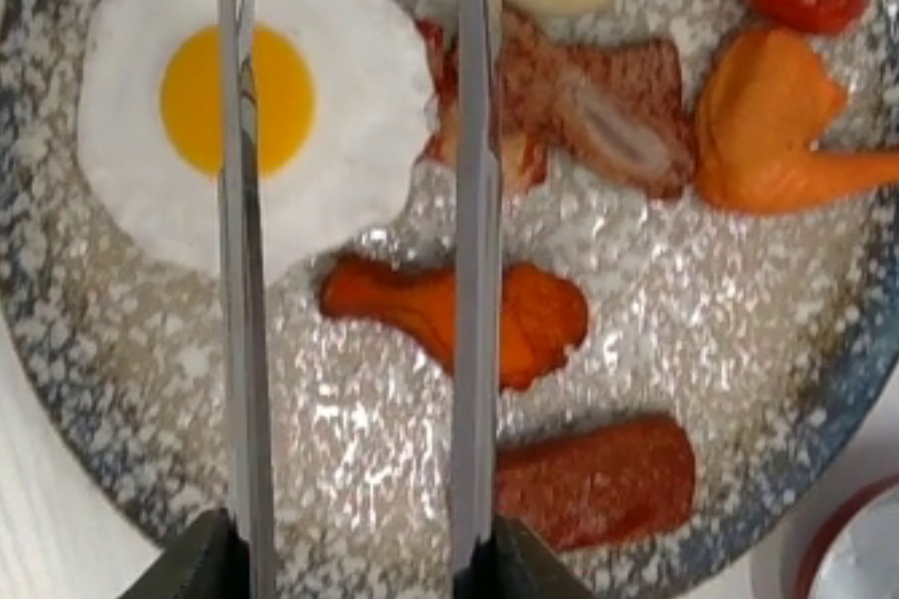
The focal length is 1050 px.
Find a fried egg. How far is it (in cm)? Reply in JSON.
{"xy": [342, 63], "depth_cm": 26.3}
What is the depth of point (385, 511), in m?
0.312
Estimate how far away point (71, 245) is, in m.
0.279
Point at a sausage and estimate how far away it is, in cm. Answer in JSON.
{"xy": [610, 484], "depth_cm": 30.2}
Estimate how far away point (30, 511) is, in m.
0.301
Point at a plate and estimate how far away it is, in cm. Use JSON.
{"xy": [752, 329], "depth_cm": 32.0}
